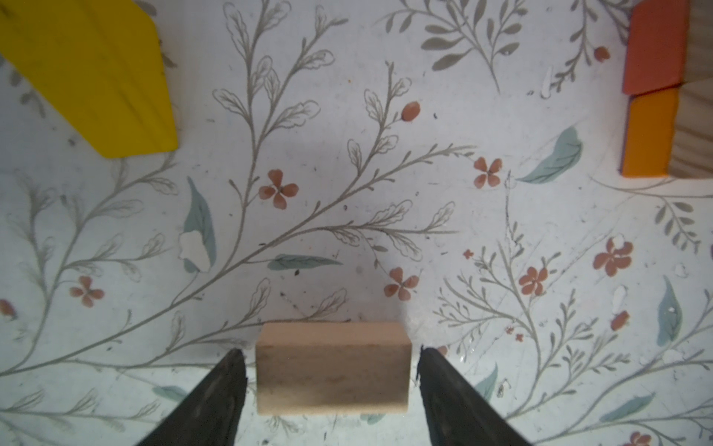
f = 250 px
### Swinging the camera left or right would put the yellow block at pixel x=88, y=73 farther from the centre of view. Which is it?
right

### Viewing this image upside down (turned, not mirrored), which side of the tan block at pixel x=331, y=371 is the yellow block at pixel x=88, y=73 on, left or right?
right

